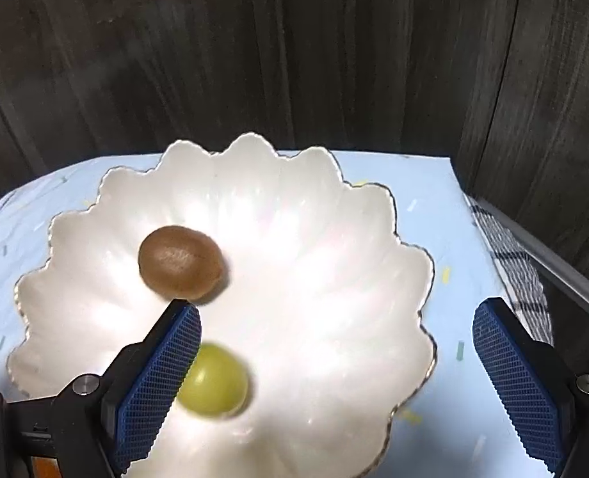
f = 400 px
What depth would a depth sensor at the camera report for the spot at pixel <461, 388> in centimetres? Format: JSON
Answer:
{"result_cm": 23.3}
nearer the camera? the spot at pixel <368, 209> or the spot at pixel <502, 184>
Format: JSON
Answer:
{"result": "spot at pixel <368, 209>"}
Which sits further from the lens, the spot at pixel <290, 95> or the spot at pixel <408, 333>? Format: JSON
Answer:
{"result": "spot at pixel <290, 95>"}
Estimate the distance from the camera to the spot at pixel <419, 49>. Use centimetres. Format: JSON
Answer:
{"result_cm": 35.6}
How distant is the spot at pixel <477, 11> from the spot at pixel <368, 209> in centimetres? Format: JSON
Answer:
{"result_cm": 20.2}
